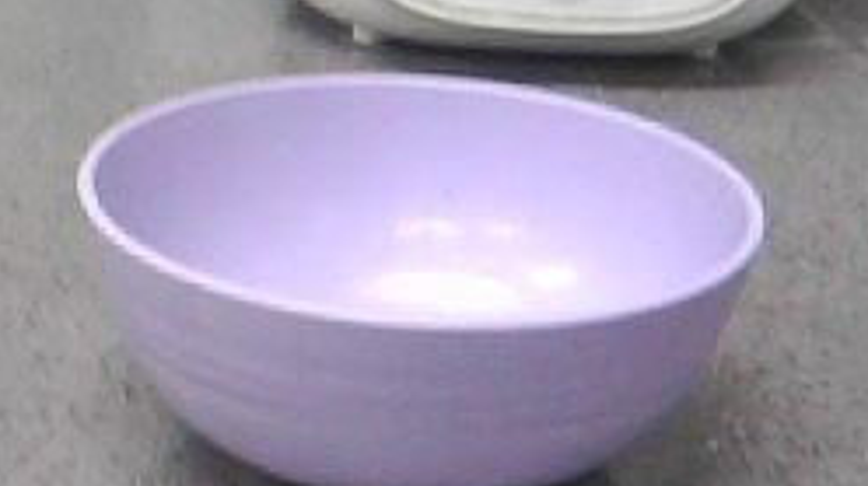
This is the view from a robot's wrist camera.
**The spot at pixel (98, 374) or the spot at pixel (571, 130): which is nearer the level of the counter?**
It's the spot at pixel (98, 374).

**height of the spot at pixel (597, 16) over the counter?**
Its height is 2.6 centimetres.

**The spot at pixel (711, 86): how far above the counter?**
It's 0.0 centimetres up.

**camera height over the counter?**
It's 18.1 centimetres up.

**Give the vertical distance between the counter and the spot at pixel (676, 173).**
Its height is 5.3 centimetres.

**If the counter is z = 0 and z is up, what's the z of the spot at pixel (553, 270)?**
It's 2.7 centimetres up.

